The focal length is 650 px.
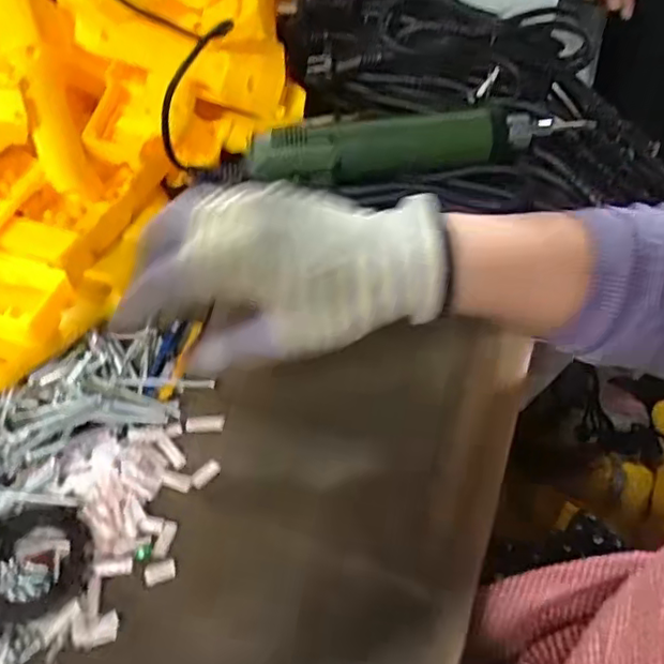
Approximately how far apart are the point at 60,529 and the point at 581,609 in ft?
1.041

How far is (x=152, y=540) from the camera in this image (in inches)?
13.96

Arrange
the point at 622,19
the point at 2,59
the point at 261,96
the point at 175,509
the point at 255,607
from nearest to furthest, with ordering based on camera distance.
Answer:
the point at 255,607 → the point at 175,509 → the point at 2,59 → the point at 261,96 → the point at 622,19

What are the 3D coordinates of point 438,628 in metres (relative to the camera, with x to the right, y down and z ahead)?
(0.051, 0.141, 0.315)

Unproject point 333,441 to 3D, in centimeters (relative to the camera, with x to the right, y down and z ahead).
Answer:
(0.1, 6.5, 38.7)

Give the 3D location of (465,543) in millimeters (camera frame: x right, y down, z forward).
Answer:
(68, 108, 335)

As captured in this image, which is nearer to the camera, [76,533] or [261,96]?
[76,533]

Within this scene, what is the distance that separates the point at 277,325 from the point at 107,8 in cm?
28.4

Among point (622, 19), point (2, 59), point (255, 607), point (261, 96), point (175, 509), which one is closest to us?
point (255, 607)

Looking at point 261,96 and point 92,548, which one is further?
point 261,96

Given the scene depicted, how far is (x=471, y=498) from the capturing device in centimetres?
34.9

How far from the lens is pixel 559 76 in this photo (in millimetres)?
513

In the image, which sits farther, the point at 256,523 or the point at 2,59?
the point at 2,59

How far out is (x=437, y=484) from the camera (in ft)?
1.166

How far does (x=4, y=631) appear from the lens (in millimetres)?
327

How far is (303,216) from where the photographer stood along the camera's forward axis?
31.5 centimetres

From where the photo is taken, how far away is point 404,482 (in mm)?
364

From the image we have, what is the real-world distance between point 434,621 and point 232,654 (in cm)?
9.8

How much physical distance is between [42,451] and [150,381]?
7.2 centimetres

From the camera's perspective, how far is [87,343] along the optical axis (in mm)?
424

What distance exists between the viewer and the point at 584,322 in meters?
0.347

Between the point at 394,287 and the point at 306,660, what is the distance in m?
0.181

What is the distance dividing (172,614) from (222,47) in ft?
1.236
